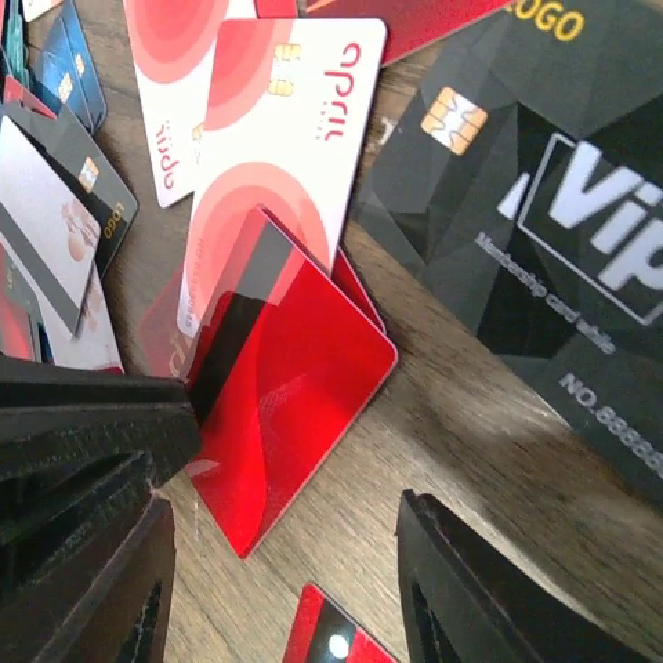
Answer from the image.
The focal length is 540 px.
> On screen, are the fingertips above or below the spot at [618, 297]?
Below
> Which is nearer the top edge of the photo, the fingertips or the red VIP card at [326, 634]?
The fingertips
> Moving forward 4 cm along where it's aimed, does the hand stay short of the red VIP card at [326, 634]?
No
